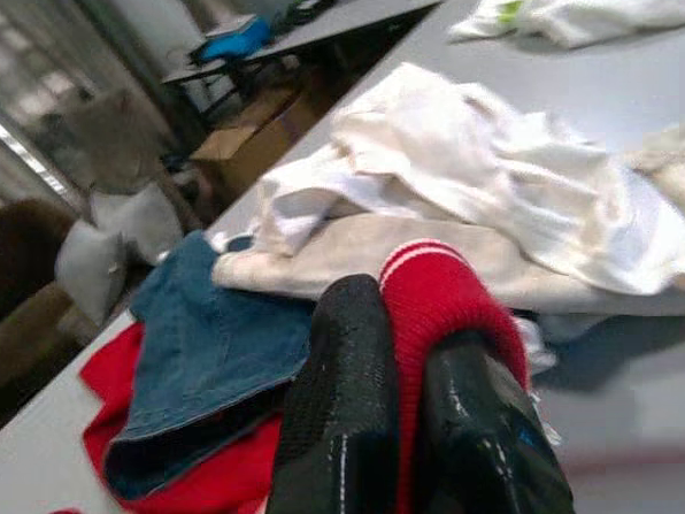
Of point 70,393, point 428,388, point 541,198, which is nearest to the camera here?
point 428,388

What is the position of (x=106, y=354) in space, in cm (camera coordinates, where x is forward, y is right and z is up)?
(51.6, -26.0, -10.8)

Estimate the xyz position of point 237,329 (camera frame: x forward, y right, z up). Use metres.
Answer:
(0.379, -0.085, -0.059)

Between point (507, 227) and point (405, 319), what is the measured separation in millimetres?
237

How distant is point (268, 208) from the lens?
0.36 metres

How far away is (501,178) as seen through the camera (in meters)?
0.30

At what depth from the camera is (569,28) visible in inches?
23.32

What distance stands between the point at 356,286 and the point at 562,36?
0.66 metres

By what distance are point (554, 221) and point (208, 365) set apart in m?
0.27

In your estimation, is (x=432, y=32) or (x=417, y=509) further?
(x=432, y=32)

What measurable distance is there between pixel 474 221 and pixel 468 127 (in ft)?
0.25

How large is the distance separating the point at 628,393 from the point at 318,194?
23.5 centimetres

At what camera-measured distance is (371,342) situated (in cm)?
6.6

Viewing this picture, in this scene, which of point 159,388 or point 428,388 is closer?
point 428,388

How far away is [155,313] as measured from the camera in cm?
45.0

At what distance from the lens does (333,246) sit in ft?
1.08

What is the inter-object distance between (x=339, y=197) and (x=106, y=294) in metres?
0.97

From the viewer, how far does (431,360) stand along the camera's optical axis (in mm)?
65

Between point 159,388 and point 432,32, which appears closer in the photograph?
point 159,388

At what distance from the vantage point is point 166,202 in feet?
4.00

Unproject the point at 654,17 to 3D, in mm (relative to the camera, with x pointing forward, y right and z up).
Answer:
(530, 357, 274)

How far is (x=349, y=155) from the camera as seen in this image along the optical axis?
37.9cm

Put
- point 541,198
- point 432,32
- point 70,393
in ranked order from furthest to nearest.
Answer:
point 432,32 → point 70,393 → point 541,198
